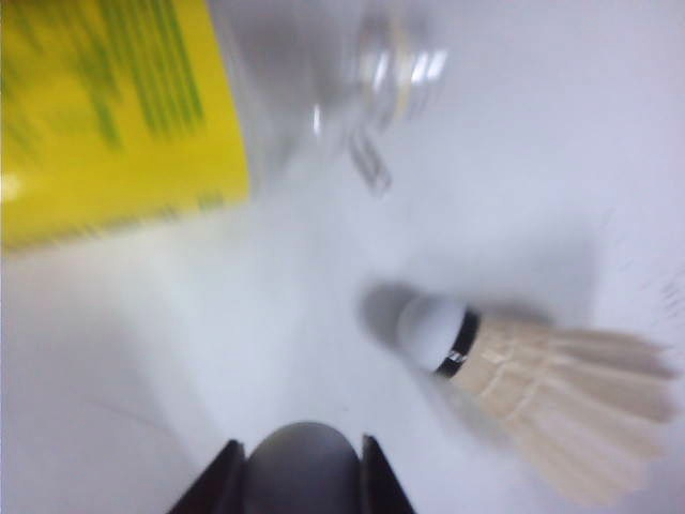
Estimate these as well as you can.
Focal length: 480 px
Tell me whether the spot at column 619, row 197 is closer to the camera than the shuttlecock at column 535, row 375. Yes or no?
No.
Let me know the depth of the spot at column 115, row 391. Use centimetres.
About 15.8 cm.
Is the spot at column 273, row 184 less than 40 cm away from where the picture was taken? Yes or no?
Yes.
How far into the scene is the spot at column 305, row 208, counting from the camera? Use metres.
About 0.177 m.
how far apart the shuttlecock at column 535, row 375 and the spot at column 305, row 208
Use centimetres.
About 9.8 cm.
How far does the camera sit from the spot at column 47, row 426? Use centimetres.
About 15.3 cm.
